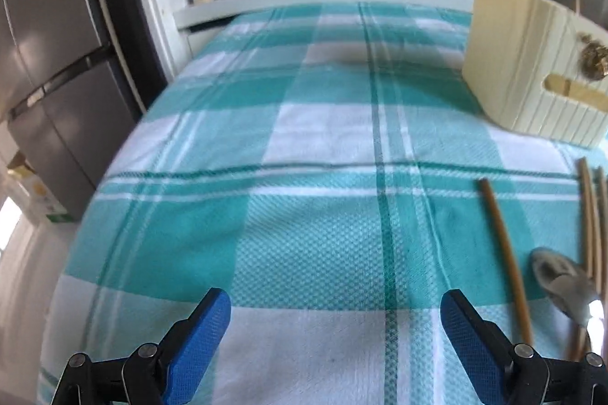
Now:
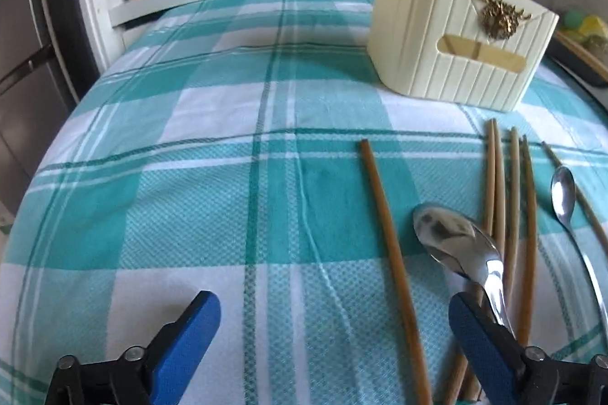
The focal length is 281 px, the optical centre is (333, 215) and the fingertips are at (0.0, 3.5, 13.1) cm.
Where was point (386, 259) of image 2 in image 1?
[512, 304]
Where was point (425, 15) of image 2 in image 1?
[535, 53]
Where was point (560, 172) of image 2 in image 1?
out of view
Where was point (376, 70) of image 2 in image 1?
[477, 99]
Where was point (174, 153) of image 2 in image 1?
[288, 178]
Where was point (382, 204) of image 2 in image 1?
[507, 248]
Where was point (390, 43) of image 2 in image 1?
[497, 76]
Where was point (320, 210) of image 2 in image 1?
[453, 253]
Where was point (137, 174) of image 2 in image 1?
[242, 196]
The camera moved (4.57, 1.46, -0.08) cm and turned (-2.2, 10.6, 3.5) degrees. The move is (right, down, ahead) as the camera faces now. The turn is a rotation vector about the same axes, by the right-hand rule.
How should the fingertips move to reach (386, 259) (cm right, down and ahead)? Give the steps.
In image 1: (512, 304)
Lens distortion: too large to triangulate
Estimated depth ≈ 13.7 cm
Right of the camera = (x − centre x) × depth ÷ focal length = (386 − 333) × 13.7 ÷ 281 = 2.6 cm
Down from the camera = (y − centre y) × depth ÷ focal length = (259 − 215) × 13.7 ÷ 281 = 2.1 cm
From the fingertips = (right, down, depth) − fingertips = (2.6, 2.1, 13.7) − (0.0, 3.5, 13.1) = (2.6, -1.4, 0.6) cm
Between the fingers? maybe
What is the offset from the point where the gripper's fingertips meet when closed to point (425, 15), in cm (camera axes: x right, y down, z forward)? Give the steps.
In image 1: (535, 53)
Lens distortion: too large to triangulate
Estimated depth ≈ 16.3 cm
Right of the camera ≈ 6.9 cm
Down from the camera ≈ -15.0 cm
From the fingertips = (right, down, depth) − fingertips = (6.9, -15.0, 16.3) − (0.0, 3.5, 13.1) = (6.9, -18.5, 3.2) cm
Between the fingers? no
